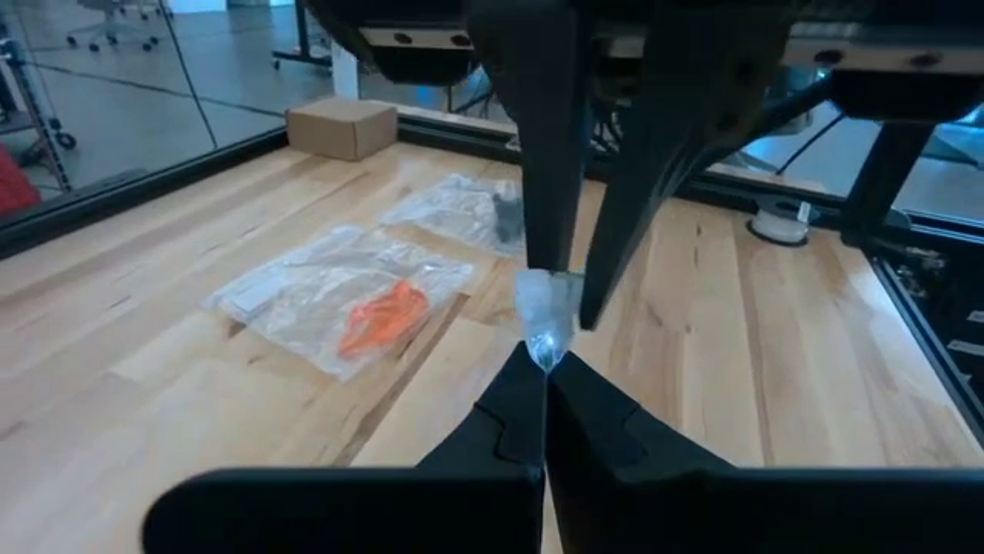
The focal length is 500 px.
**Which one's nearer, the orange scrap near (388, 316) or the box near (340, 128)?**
The orange scrap is the nearer one.

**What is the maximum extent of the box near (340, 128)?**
About 0.142 metres, I think.

